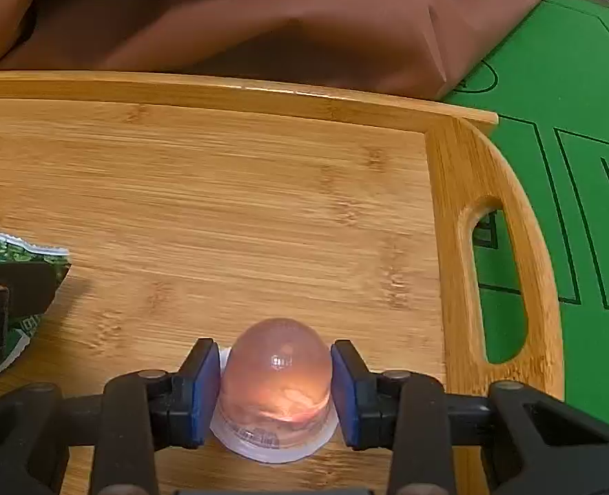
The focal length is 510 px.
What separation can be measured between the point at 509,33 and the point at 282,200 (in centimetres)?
34.0

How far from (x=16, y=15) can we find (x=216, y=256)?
19.6 cm

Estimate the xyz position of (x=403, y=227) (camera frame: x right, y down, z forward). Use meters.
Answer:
(0.046, -0.009, 0.238)

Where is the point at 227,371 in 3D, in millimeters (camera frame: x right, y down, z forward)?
(-21, 35, 140)

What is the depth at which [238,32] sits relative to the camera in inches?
10.42

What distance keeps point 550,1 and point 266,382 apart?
61.1cm

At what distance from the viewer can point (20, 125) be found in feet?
0.902

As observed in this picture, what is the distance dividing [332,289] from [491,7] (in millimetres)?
336

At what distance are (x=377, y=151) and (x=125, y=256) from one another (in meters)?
0.143

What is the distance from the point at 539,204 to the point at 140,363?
0.746 feet

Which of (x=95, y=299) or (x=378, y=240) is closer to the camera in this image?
(x=95, y=299)

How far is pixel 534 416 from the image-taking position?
83 millimetres

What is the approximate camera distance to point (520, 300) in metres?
0.226

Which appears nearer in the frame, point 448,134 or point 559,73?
point 448,134

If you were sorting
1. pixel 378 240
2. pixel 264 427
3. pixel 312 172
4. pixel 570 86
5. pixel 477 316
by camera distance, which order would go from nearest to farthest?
pixel 264 427 → pixel 477 316 → pixel 378 240 → pixel 312 172 → pixel 570 86

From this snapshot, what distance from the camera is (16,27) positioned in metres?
0.262

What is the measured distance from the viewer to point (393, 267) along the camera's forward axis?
0.221 metres

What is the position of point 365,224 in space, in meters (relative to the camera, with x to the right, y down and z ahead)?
(0.028, -0.011, 0.237)

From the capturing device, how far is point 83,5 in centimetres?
26.6

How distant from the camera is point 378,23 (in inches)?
10.11

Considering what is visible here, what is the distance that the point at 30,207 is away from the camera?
229 millimetres

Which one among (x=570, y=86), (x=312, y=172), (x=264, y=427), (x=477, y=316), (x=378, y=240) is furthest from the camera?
(x=570, y=86)

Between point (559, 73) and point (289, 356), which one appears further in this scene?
point (559, 73)
